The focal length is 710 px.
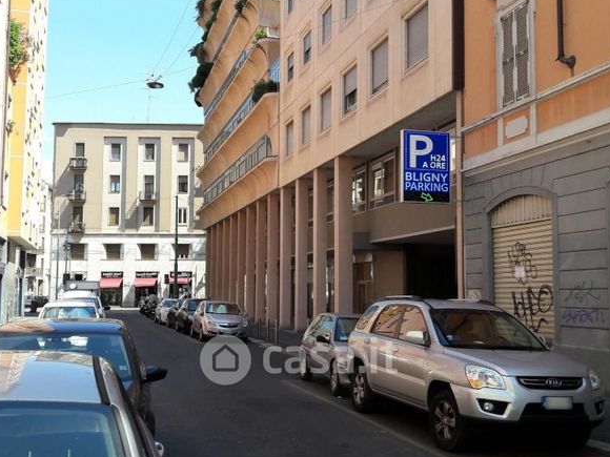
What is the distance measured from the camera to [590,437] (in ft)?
28.4

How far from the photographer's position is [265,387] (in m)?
13.6

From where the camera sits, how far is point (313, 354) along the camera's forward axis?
13733mm

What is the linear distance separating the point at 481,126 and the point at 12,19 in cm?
2601

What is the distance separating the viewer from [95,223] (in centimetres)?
7300

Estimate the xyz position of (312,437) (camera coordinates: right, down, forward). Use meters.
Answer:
(0.10, 2.61, 8.84)

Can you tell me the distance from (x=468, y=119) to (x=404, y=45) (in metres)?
4.11

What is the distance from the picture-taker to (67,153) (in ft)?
241

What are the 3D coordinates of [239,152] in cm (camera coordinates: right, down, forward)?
(-381, -439, 4113)

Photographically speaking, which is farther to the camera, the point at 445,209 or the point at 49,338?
the point at 445,209

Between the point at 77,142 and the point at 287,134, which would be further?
the point at 77,142

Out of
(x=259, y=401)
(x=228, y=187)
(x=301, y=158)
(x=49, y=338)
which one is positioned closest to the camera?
(x=49, y=338)

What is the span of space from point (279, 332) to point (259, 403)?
1737cm

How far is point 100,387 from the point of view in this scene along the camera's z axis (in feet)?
10.4

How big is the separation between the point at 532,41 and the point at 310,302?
18423 millimetres

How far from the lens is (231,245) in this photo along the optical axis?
4483 centimetres

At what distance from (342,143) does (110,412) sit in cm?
2120

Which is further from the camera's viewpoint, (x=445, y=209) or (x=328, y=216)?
(x=328, y=216)

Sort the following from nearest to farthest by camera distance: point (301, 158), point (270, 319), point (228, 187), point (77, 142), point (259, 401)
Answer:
point (259, 401) → point (301, 158) → point (270, 319) → point (228, 187) → point (77, 142)

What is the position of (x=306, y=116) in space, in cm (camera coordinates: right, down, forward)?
(6, -450, 2838)

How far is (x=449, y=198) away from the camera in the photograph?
16.2m

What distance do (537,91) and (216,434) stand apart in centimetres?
891

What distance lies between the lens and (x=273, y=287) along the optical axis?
3380 cm
